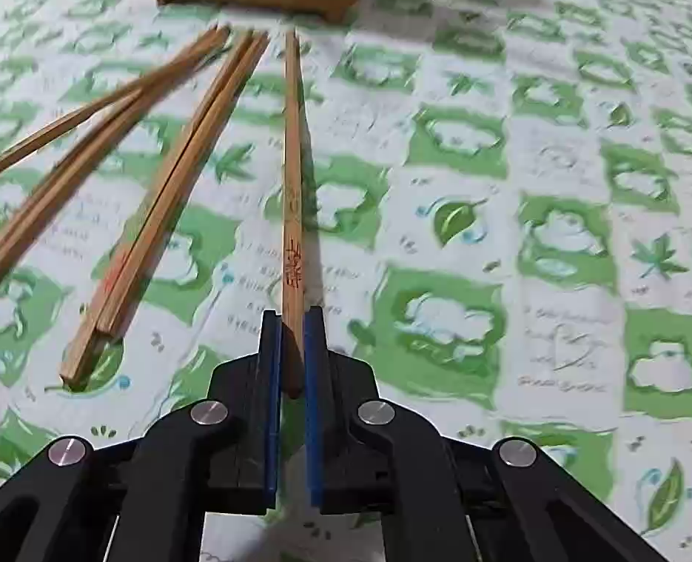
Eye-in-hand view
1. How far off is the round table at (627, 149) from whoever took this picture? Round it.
Around 0.19 m
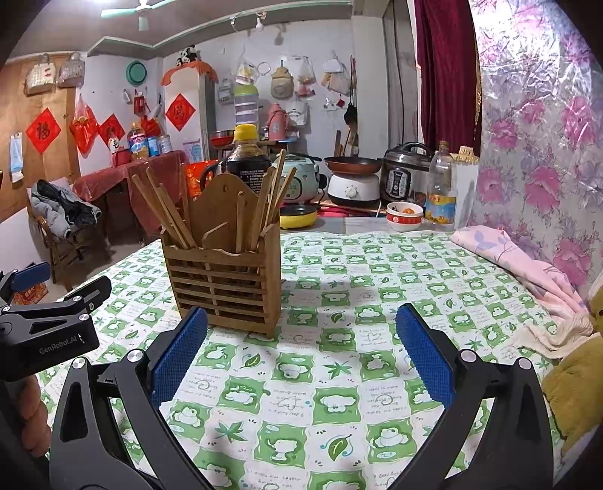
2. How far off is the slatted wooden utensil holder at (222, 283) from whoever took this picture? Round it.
Around 0.26 m
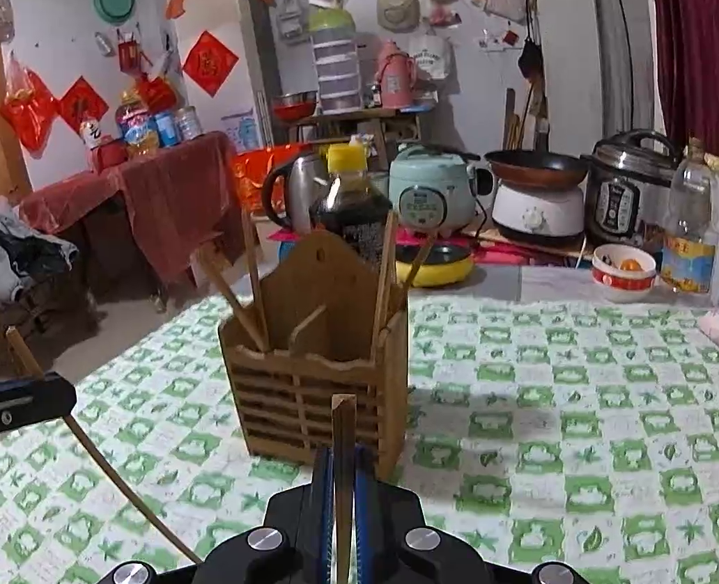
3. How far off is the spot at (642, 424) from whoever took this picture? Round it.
Around 0.36 m
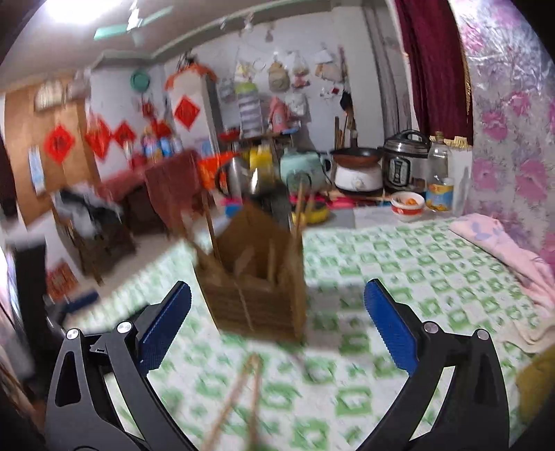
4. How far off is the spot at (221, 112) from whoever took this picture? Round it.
Around 2.40 m
